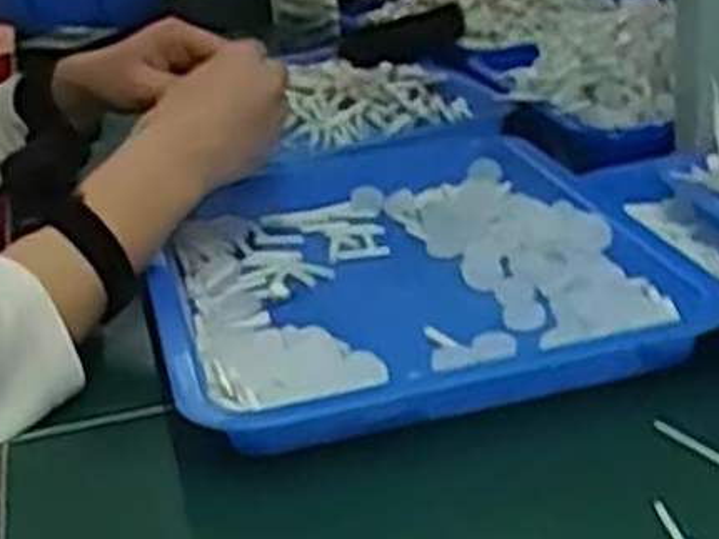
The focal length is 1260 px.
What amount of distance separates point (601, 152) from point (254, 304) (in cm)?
27.1

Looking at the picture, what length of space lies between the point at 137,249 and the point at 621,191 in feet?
0.977

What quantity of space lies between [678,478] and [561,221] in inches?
8.61

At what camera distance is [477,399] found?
0.570 m

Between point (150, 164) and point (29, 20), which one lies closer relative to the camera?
point (150, 164)

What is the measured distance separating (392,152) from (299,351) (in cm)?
29.1

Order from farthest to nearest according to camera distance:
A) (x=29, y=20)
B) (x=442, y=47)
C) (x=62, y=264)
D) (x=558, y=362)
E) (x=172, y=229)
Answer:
(x=29, y=20) → (x=442, y=47) → (x=172, y=229) → (x=62, y=264) → (x=558, y=362)

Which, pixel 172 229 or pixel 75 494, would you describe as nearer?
pixel 75 494

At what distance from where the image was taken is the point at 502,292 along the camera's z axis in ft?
2.251

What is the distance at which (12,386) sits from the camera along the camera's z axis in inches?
23.27

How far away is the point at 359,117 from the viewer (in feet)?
3.378

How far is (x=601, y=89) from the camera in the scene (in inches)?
35.44

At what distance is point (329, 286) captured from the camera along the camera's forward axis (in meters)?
0.728

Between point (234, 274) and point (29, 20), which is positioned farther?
point (29, 20)

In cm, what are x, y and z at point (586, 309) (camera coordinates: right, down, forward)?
(11.8, 2.1, 65.4)

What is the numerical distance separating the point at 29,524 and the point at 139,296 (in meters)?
0.148

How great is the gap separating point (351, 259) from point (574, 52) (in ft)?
0.891

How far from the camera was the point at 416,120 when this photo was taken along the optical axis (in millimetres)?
1020

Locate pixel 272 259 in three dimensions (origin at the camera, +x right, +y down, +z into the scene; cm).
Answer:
(-5.3, -0.6, 76.2)

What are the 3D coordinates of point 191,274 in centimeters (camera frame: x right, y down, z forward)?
(-10.0, 0.3, 74.8)

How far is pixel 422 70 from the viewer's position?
104.0cm

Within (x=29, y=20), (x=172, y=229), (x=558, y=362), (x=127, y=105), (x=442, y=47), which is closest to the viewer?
(x=558, y=362)

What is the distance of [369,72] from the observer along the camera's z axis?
1.058 m
